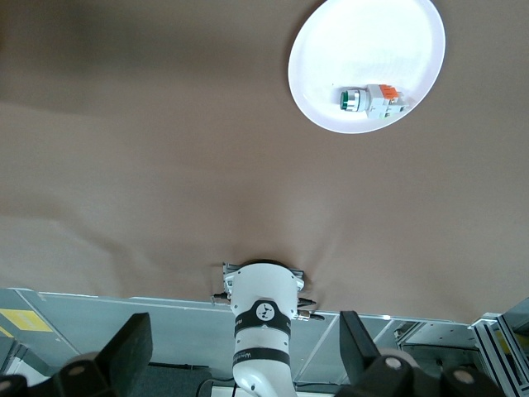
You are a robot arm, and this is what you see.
For the next grasp on the plate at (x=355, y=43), shift left or shift right? Tell me briefly.
Answer:
Easy: right.
Compute the distance along the gripper's forward axis from the finger tips to the plate. Tell me briefly.
Answer:
About 24.4 cm.
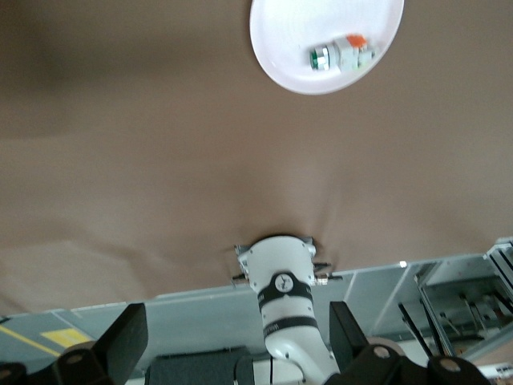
For the next grasp on the plate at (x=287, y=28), shift left or shift right? Tell me briefly.
Answer:
Easy: right.
Compute the distance along the gripper's forward axis from the finger tips to the plate. Tell me briefly.
Answer:
About 24.9 cm.
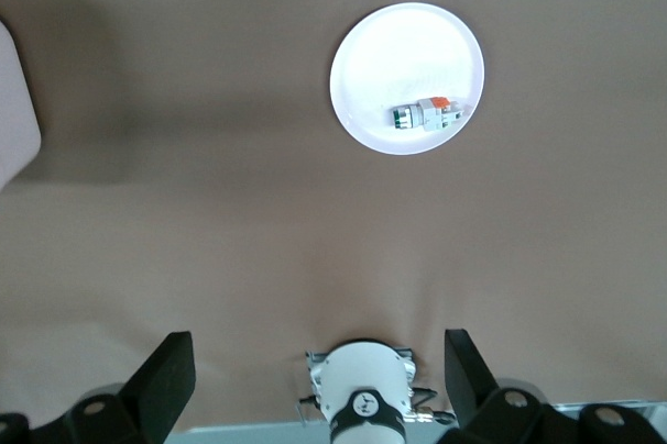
For the next grasp on the plate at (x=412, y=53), shift left or shift right? Tell me briefly.
Answer:
Easy: right.
Compute the distance along the gripper's forward axis from the finger tips to the plate. Tell me briefly.
Answer:
About 36.3 cm.
